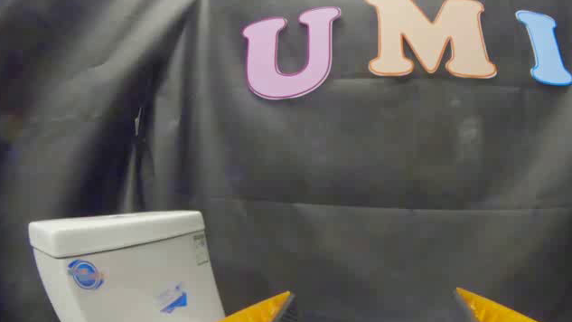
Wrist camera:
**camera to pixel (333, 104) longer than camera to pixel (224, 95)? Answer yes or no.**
no

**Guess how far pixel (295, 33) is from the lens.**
841mm

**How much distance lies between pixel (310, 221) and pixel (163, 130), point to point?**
534mm

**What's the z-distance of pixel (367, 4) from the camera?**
765mm

